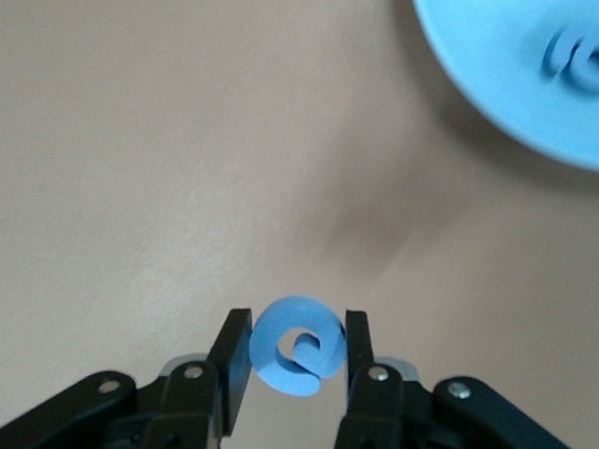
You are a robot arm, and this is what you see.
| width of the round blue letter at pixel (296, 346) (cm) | 3.2 |
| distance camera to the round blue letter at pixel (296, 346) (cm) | 15.0 |
